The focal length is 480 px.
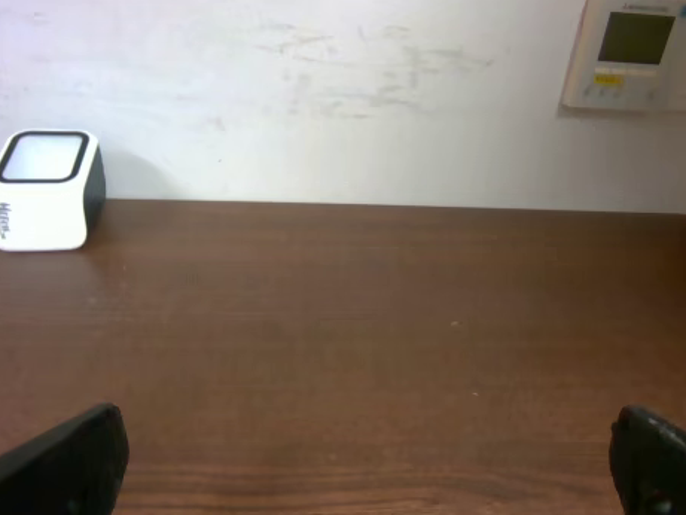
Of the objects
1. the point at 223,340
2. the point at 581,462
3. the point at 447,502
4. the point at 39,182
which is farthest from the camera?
the point at 39,182

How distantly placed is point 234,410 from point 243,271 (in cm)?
17.9

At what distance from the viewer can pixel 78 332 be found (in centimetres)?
38.4

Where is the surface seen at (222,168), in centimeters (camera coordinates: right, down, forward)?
(-15.0, -11.1, 60.9)

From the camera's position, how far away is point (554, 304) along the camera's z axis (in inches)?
17.94

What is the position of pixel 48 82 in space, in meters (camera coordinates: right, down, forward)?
(-0.328, -0.195, 0.547)

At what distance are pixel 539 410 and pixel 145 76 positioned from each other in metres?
0.525

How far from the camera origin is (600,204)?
0.675m

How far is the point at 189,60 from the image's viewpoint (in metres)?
0.547

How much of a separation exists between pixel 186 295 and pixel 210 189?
0.726 feet

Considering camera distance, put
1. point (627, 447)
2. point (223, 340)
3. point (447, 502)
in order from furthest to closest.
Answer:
point (223, 340) > point (447, 502) > point (627, 447)

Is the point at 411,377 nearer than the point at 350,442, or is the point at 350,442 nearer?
the point at 350,442

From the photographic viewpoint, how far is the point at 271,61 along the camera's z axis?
1.815 feet

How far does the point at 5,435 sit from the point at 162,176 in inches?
14.76

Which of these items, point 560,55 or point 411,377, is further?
point 560,55

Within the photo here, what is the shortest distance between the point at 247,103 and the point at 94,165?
0.182 m

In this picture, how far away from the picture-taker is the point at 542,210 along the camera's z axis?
2.202ft

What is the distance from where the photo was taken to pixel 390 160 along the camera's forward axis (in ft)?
2.033

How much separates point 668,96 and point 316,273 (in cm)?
51.7

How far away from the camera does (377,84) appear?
573 millimetres

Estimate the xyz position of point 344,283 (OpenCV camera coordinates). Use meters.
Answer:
(0.002, 0.025, 0.470)

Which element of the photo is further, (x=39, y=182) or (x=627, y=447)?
(x=39, y=182)

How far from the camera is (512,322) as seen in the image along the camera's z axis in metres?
0.427
